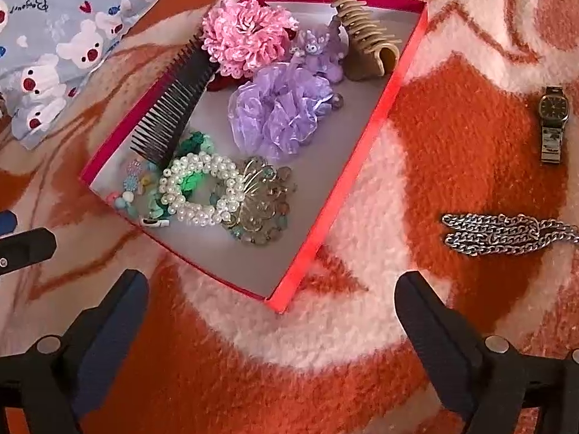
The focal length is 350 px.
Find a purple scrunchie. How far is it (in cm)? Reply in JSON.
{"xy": [276, 112], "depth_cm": 23.2}
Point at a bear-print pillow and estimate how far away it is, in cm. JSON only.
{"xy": [30, 32], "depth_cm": 35.7}
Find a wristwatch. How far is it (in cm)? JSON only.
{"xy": [555, 104], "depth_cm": 20.0}
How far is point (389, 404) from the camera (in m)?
0.141
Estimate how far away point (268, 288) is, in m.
0.188
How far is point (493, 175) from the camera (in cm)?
20.0
